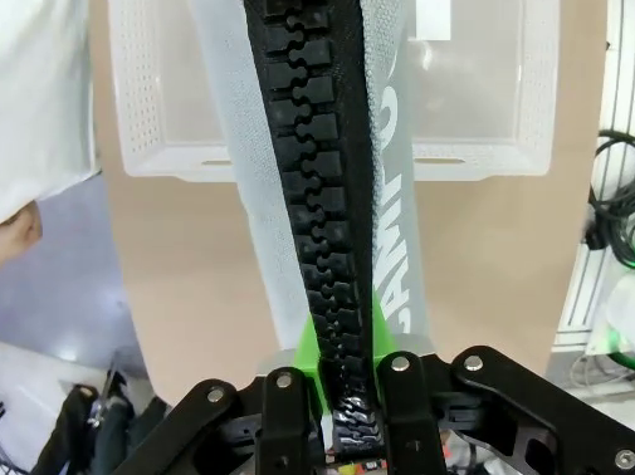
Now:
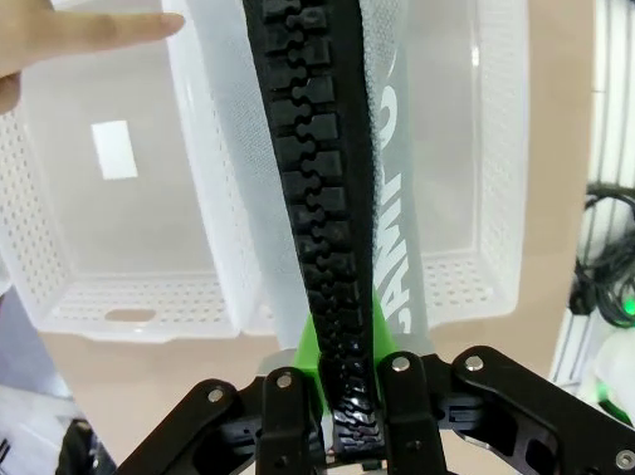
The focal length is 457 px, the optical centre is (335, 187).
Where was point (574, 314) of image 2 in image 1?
[589, 250]
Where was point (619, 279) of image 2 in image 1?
[630, 218]
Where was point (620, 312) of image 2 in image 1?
[631, 251]
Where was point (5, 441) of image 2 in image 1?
[1, 404]
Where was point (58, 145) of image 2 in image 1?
[180, 24]
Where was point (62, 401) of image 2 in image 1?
[68, 364]
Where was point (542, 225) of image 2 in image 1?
[568, 129]
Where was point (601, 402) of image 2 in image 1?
[611, 354]
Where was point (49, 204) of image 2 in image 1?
[158, 76]
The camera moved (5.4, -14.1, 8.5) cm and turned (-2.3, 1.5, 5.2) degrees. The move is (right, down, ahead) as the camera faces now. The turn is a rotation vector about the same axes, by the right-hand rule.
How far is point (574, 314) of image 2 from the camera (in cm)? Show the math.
Same point in image 1: (589, 250)
Lens distortion: too large to triangulate
Estimated depth: about 55.8 cm
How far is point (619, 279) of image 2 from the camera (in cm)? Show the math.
Same point in image 1: (630, 218)
Lens distortion: too large to triangulate
Estimated depth: about 52.4 cm
